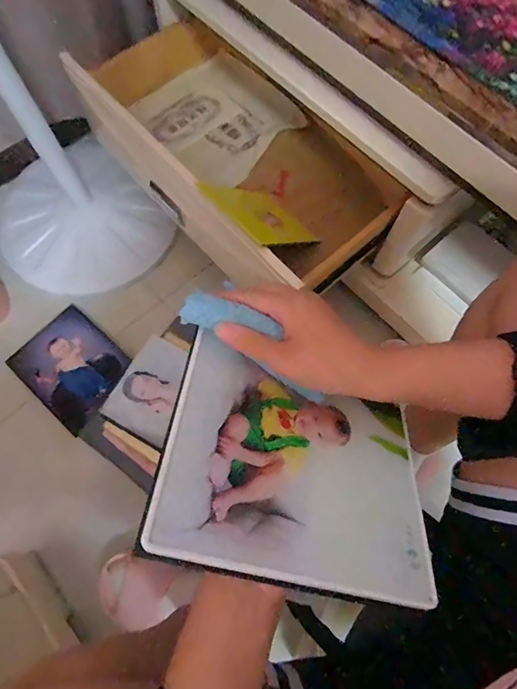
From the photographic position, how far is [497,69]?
0.382 meters

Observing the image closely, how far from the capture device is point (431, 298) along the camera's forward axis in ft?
2.265

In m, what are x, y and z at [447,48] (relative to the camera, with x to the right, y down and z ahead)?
(0.188, -0.294, 0.398)

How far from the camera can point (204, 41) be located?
2.362 feet

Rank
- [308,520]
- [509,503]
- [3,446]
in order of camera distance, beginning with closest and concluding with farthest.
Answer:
[308,520], [509,503], [3,446]

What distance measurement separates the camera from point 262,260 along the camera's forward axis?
0.509 metres

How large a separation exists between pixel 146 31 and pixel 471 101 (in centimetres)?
59.3

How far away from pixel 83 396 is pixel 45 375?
0.279 ft

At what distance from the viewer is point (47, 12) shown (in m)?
0.666

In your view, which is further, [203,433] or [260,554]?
[203,433]

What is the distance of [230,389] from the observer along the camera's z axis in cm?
31.0

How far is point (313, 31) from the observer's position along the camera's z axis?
1.560 ft

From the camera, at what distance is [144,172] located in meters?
0.610

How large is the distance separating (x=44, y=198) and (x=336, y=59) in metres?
0.623

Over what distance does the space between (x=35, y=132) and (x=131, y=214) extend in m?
0.202

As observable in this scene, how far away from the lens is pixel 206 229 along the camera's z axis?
572 millimetres

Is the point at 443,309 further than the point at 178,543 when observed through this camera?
Yes

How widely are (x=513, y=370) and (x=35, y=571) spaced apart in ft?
2.189

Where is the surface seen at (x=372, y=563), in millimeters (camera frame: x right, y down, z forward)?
(76, 145, 266)

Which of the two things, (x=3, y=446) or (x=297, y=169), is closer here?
(x=297, y=169)

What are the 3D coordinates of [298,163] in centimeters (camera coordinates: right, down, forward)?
(6.6, -29.9, 66.3)

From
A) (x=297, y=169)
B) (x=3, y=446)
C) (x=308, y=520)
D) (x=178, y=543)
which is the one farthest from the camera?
(x=3, y=446)

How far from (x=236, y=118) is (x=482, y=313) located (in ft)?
1.816
